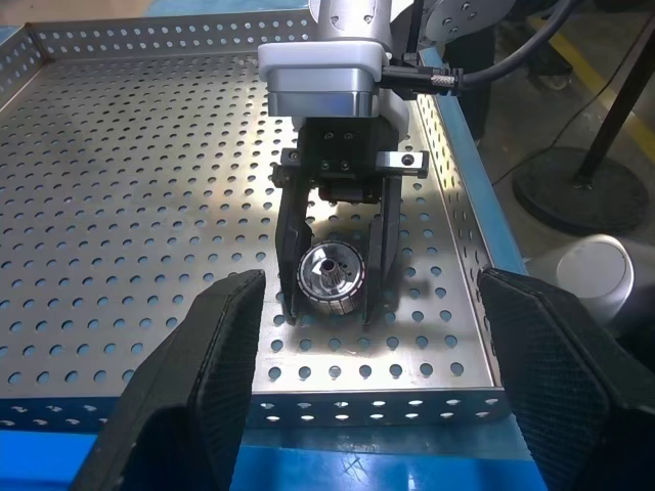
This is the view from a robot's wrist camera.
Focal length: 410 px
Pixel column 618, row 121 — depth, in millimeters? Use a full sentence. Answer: The camera sees pixel column 618, row 121 at a depth of 1086 mm.
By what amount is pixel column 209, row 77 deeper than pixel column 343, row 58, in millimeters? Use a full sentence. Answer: From the camera, pixel column 209, row 77 is more distant than pixel column 343, row 58 by 256 mm.
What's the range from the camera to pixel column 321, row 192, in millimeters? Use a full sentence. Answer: From the lens, pixel column 321, row 192 is about 224 mm away.
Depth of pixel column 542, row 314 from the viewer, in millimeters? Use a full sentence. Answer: From the lens, pixel column 542, row 314 is about 74 mm away.
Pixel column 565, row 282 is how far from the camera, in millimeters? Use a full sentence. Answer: Measured from the camera, pixel column 565, row 282 is 368 mm away.
